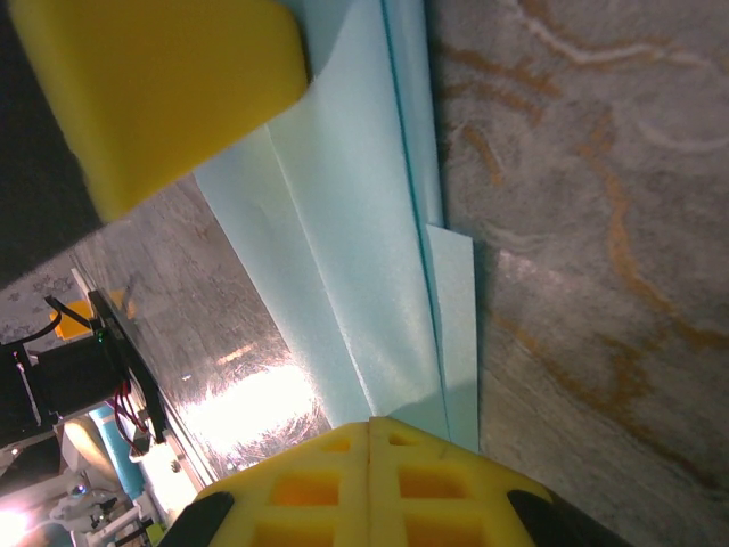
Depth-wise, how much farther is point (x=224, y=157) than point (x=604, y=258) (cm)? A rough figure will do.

Something like 7 cm.

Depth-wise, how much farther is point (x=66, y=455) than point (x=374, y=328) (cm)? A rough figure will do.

Something like 77 cm.

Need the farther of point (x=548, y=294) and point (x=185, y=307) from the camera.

Point (x=185, y=307), it's more distant.

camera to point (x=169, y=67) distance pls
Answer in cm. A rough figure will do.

Looks like 6 cm.

